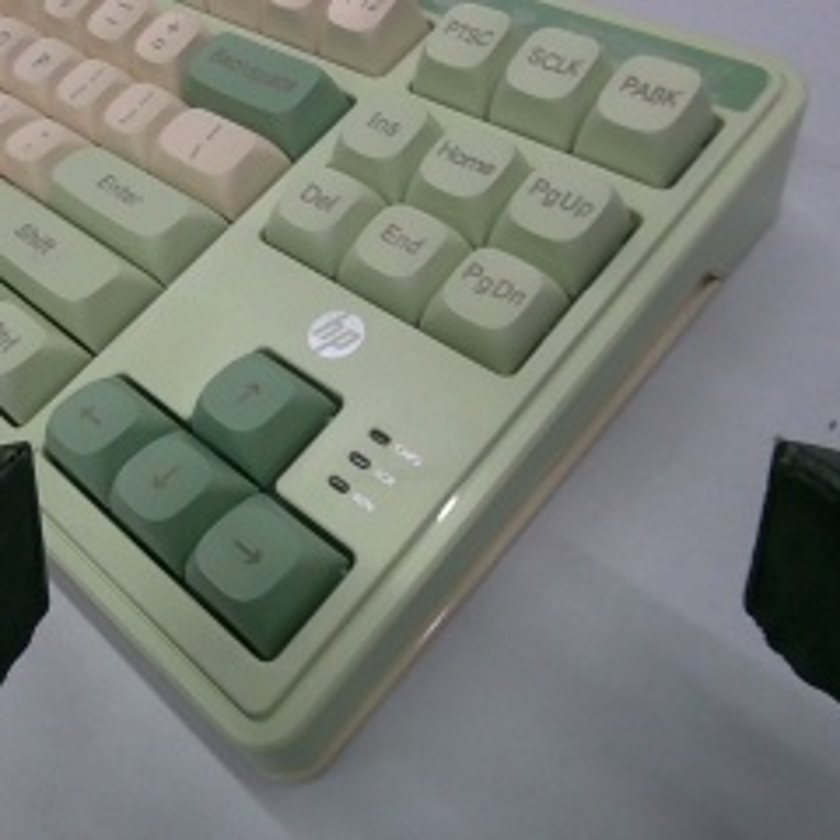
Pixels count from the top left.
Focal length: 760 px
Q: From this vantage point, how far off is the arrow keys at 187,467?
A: The depth of the arrow keys at 187,467 is 0.118 m.
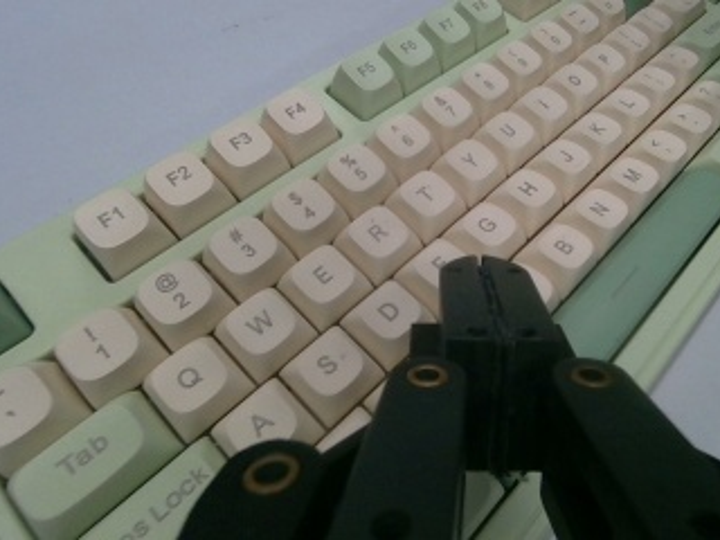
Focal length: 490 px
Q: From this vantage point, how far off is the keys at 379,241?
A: The depth of the keys at 379,241 is 0.130 m.
